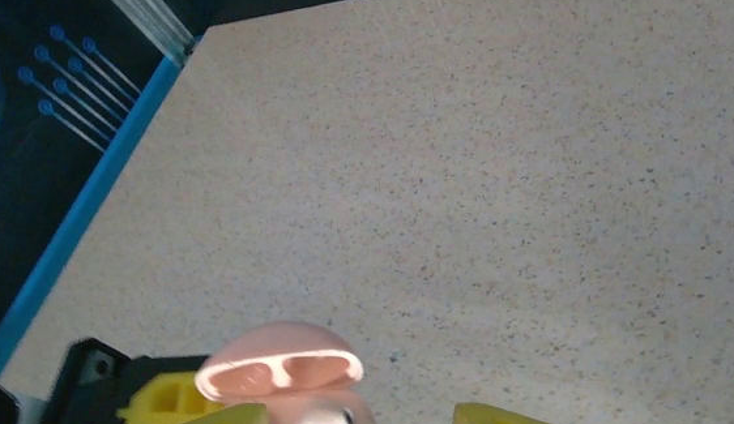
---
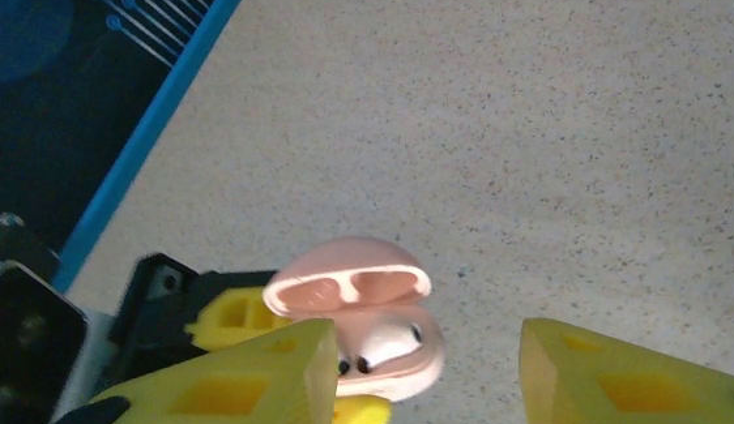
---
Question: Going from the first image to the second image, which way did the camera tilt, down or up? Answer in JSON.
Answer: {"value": "down"}

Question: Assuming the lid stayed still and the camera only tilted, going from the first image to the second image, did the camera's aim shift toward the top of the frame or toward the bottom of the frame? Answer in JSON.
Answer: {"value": "toward the bottom of the frame"}

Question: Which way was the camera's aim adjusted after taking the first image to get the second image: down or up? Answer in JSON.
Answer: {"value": "down"}

